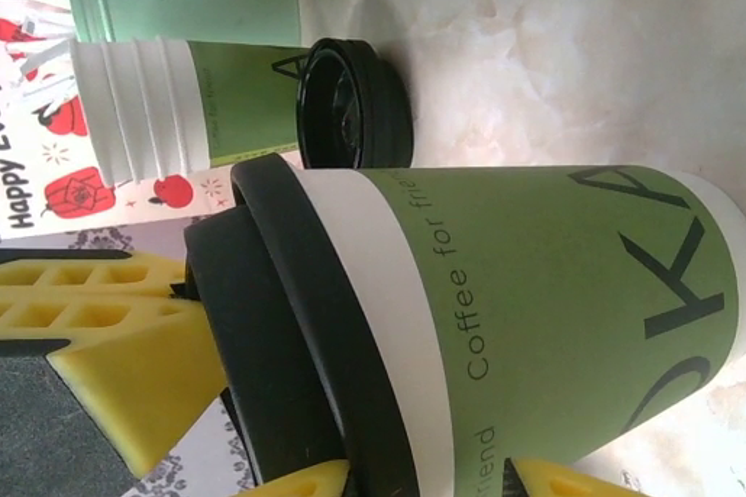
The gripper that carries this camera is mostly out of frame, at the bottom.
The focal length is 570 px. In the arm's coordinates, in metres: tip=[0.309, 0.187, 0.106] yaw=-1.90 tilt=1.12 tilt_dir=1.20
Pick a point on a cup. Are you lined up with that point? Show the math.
Cup: at (487, 316)
Spot straight below the gripper: (438, 486)
Error right in the picture ≈ -0.011 m (measured parallel to the ground, though from here the point appears right of the landing spot)
Error up in the picture ≈ 0.023 m
Picture right, in the arm's axes = (cos(yaw), sin(yaw)) = (cos(-1.90), sin(-1.90)) = (-0.323, -0.946)
Picture up, in the arm's axes = (-sin(yaw), cos(yaw)) = (0.946, -0.323)
Move = error right × picture right + error up × picture up = -0.011 × (-0.323, -0.946) + 0.023 × (0.946, -0.323) = (0.025, 0.003) m
Target = tip + move = (0.309, 0.187) + (0.025, 0.003) = (0.334, 0.190) m
Distance to move = √(0.025² + 0.003²) = 0.025 m
Lined up (within 0.02 m)? 0.025 ≥ 0.02, so no
